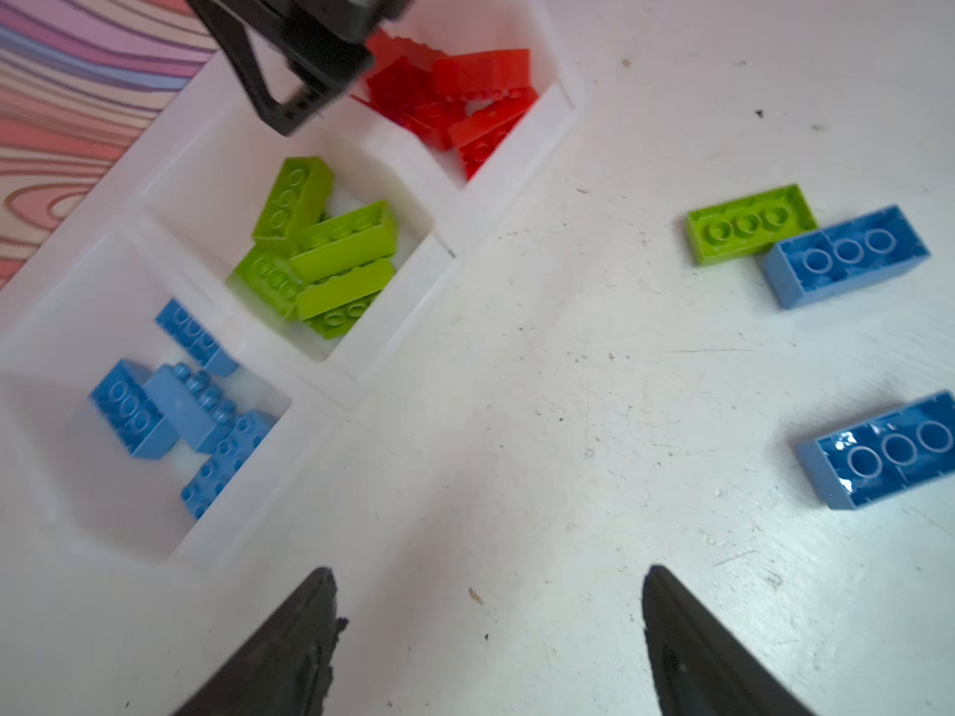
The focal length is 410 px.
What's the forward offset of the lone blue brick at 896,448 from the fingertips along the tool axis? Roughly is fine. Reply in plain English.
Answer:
Looking down the gripper's axis, the fingertips are behind the lone blue brick at 896,448 by 9 cm.
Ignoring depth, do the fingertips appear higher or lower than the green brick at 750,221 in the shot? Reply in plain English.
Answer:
In the shot, the fingertips appear lower than the green brick at 750,221.
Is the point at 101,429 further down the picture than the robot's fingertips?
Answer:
No.
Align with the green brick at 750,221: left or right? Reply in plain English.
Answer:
For alignment with the green brick at 750,221, the direction of travel is right.
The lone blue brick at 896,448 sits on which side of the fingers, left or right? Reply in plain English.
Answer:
The lone blue brick at 896,448 lies to the gripper's right.
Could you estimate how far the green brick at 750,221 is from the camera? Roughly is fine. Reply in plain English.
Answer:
Seen from the camera, the green brick at 750,221 lies at a depth of 24 cm.
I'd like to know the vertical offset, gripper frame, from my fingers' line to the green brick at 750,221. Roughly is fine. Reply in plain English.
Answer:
Looking through the wrist camera, the vertical separation between the gripper's forward line and the green brick at 750,221 is 5 cm up.
